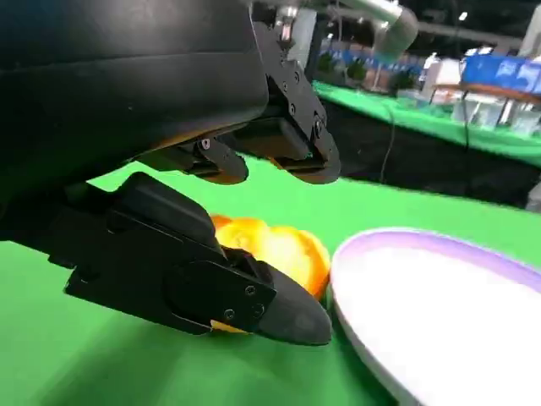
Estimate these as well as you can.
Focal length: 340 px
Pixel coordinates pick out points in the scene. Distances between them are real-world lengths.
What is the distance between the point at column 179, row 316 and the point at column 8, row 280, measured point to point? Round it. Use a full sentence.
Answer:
The distance of the point at column 179, row 316 from the point at column 8, row 280 is about 15 cm.
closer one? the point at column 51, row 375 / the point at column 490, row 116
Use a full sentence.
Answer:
In the depth comparison of the point at column 51, row 375 and the point at column 490, row 116, the closer one is the point at column 51, row 375.
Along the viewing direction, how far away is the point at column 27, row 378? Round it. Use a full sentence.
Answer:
The depth of the point at column 27, row 378 is 13 cm.
